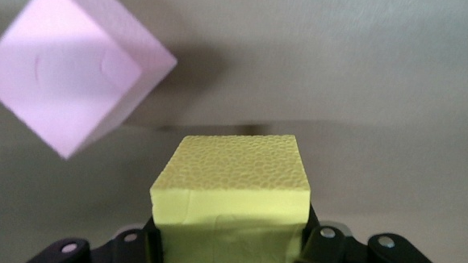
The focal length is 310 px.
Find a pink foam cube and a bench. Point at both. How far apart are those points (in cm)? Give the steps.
Pink foam cube: at (75, 67), depth: about 14.8 cm
Bench: at (361, 15), depth: about 19.4 cm
Difference in the image plane: about 15.6 cm
Depth difference = 19.4 - 14.8 = 4.6 cm
Total distance = sqrt(difference in the image plane^2 + depth difference^2) = sqrt(15.6^2 + 4.6^2) = 16.3 cm
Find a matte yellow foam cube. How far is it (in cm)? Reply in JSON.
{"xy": [230, 188], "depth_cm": 11.6}
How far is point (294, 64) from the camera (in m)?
0.201
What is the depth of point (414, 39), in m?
0.196
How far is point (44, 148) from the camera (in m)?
0.218
